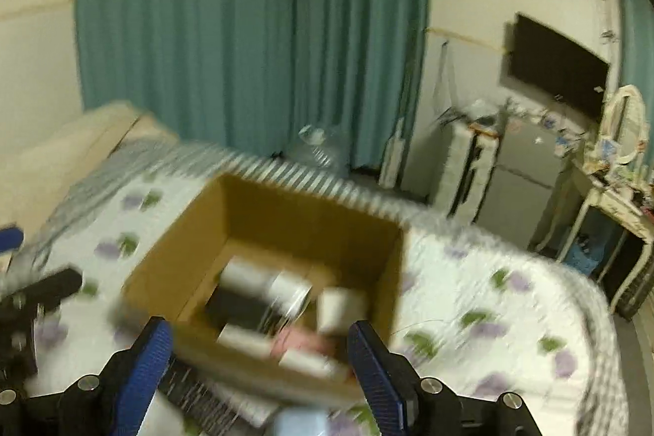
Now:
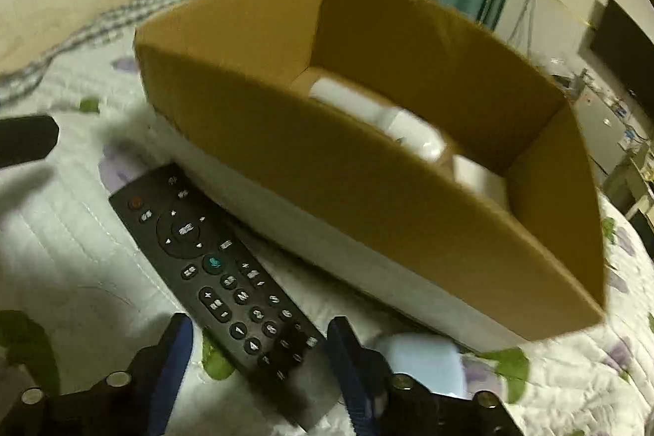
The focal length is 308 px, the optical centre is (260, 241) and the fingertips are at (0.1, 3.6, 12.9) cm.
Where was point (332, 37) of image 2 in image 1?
[237, 219]
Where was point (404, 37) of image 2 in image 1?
[280, 216]
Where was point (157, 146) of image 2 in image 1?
[140, 322]
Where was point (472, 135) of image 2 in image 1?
[344, 265]
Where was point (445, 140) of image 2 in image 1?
[316, 280]
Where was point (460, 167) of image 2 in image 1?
[323, 302]
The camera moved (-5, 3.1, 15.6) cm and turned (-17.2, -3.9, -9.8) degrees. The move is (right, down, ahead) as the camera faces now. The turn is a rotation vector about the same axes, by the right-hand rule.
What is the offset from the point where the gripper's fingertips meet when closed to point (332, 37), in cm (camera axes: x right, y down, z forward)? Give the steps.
Same point in image 1: (237, 219)
Lens distortion: too large to triangulate
Depth by eye: about 21.5 cm
Right of the camera: about 6.2 cm
Down from the camera: about -17.4 cm
From the fingertips = (right, down, depth) - fingertips = (6.2, -17.4, 21.5) - (0.1, 3.6, 12.9) = (6.1, -21.0, 8.6) cm
Between the fingers? no
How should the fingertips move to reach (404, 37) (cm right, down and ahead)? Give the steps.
Same point in image 1: (280, 216)
Lens distortion: too large to triangulate
Depth by eye: about 18.0 cm
Right of the camera: about 11.2 cm
Down from the camera: about -15.9 cm
From the fingertips = (right, down, depth) - fingertips = (11.2, -15.9, 18.0) - (0.1, 3.6, 12.9) = (11.1, -19.5, 5.1) cm
Between the fingers? no
